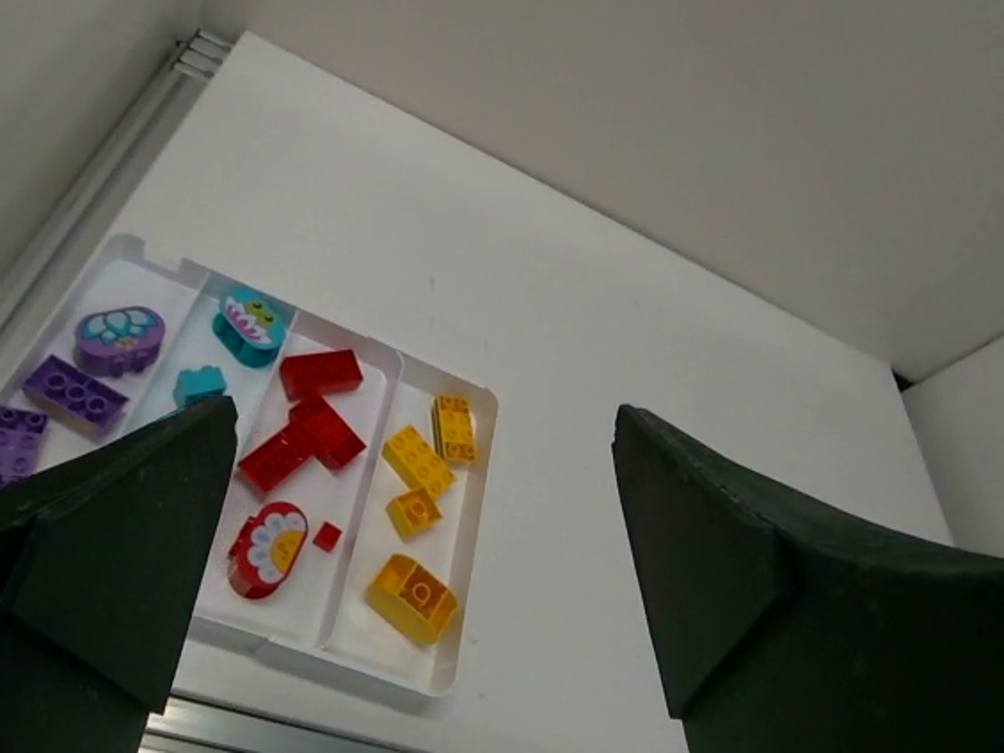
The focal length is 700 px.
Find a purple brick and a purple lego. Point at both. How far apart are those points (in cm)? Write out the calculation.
Purple brick: pixel (9, 455), depth ≈ 44.6 cm
Purple lego: pixel (61, 389), depth ≈ 48.3 cm
Offset across the image ≈ 4.2 cm
Depth offset = 48.3 - 44.6 = 3.7 cm
Total distance = sqrt(offset across the image^2 + depth offset^2) = sqrt(4.2^2 + 3.7^2) = 5.6 cm
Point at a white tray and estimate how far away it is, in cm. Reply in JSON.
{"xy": [317, 629], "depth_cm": 49.3}
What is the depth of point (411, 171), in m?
0.832
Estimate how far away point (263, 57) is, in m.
0.822
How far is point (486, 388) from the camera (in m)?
0.641
